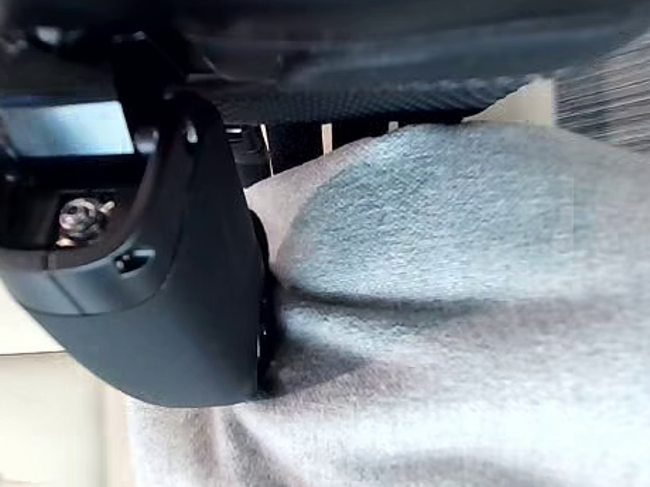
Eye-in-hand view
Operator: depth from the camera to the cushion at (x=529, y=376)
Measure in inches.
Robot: About 3.1 inches.
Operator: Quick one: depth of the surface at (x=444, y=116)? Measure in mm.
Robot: About 81 millimeters.
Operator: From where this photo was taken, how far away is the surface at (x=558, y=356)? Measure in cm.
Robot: About 8.0 centimeters.
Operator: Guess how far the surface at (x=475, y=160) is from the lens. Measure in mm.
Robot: About 85 millimeters.
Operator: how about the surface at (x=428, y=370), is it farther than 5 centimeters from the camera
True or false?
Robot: True.
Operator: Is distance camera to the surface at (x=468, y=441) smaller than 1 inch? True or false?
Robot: False.
